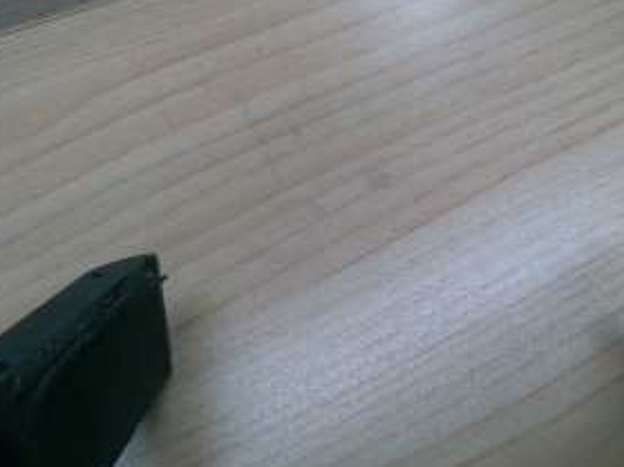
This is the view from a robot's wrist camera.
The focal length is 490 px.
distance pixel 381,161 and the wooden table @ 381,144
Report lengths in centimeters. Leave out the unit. 0.5
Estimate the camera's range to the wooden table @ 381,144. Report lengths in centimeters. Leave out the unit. 12.0
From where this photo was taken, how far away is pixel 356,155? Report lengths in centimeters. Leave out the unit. 11.9
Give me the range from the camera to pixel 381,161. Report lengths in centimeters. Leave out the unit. 11.7
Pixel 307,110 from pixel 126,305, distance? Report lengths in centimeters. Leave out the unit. 7.3
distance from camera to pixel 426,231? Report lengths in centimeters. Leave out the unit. 10.7
